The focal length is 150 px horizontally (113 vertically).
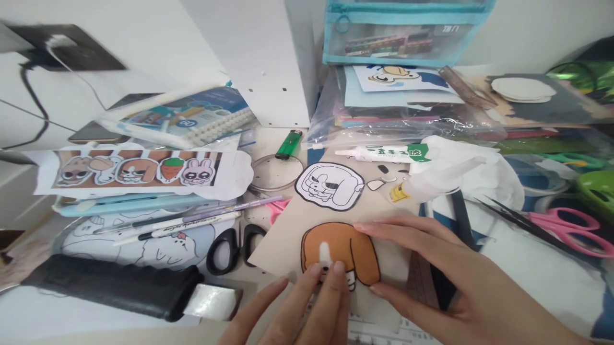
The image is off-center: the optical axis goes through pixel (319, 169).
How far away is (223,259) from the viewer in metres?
0.16

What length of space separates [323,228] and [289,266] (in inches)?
1.96

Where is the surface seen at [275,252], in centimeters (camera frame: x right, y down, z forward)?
(-4.1, 10.2, 14.1)

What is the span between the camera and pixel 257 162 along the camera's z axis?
23.8cm

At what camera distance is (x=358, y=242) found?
0.14 meters

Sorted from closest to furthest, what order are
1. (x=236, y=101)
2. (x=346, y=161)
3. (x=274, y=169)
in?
(x=346, y=161)
(x=274, y=169)
(x=236, y=101)

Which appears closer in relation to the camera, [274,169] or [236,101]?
[274,169]

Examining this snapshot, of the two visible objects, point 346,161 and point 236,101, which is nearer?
point 346,161

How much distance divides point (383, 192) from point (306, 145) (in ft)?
0.38

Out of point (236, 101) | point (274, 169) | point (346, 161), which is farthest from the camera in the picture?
point (236, 101)

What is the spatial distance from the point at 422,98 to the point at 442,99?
0.03 metres

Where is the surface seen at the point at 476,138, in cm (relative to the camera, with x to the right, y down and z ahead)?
(21.4, -5.8, 20.8)

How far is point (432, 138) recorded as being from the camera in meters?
0.20

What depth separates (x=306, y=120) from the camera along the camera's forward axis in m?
0.27

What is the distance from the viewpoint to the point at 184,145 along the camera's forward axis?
192 millimetres

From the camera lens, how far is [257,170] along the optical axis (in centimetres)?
23.0

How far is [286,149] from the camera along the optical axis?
0.768ft

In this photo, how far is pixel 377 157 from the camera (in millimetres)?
188

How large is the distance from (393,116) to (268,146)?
19.4 centimetres

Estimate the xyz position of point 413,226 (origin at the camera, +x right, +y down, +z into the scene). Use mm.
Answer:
(80, 64, 130)

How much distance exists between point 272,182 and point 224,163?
0.225ft

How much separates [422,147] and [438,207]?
0.10 meters
